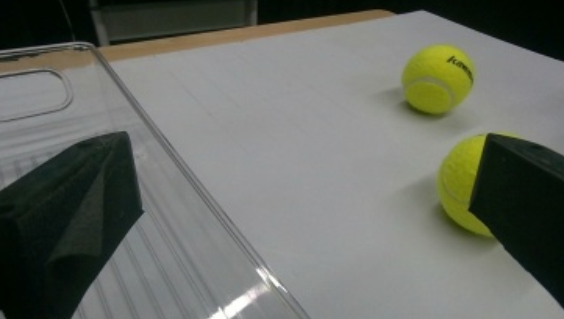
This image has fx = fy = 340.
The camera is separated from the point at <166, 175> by 249 mm.
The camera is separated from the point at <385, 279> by 194 mm.
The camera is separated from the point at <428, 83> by 315 mm.
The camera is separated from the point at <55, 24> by 1321 mm.
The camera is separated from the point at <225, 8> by 1726 mm.
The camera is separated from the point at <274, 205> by 233 mm.
